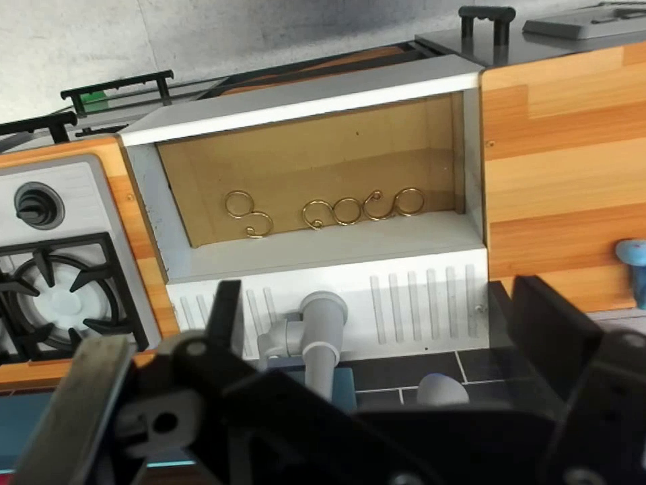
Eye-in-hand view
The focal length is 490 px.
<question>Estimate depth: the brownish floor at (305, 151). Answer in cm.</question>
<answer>56.8</answer>
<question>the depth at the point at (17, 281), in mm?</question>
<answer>494</answer>
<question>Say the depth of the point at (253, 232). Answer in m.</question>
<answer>0.615</answer>
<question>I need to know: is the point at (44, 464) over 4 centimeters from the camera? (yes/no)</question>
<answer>yes</answer>
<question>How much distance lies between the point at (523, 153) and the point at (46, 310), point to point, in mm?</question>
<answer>508</answer>
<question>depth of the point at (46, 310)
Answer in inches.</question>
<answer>20.3</answer>
